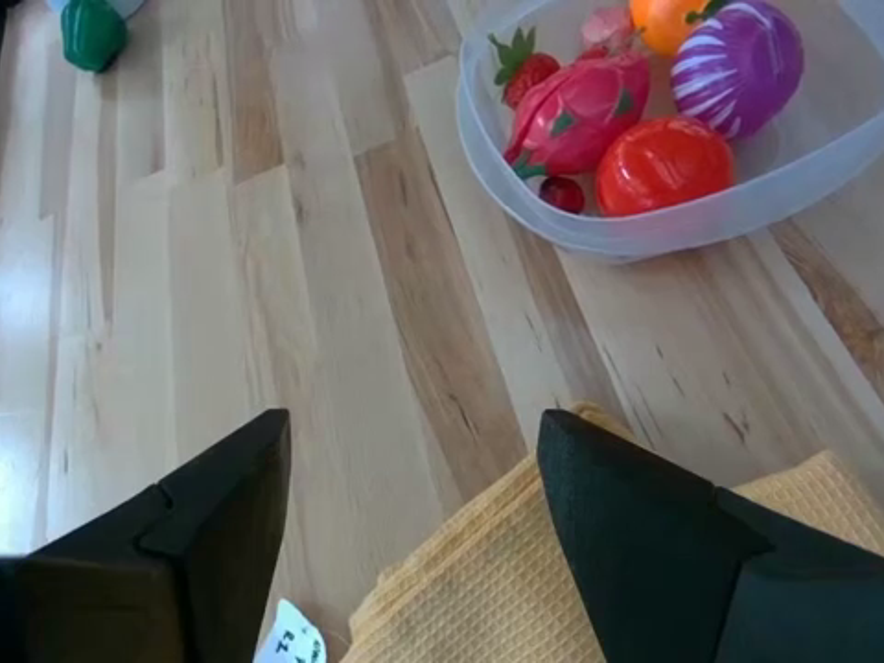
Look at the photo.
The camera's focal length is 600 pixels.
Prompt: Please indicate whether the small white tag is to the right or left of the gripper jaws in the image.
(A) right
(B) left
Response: B

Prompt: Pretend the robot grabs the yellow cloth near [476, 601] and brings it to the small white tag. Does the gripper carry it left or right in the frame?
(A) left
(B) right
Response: A

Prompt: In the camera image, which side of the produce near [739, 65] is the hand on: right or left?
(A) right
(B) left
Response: B

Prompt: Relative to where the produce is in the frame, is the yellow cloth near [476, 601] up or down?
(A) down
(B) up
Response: A

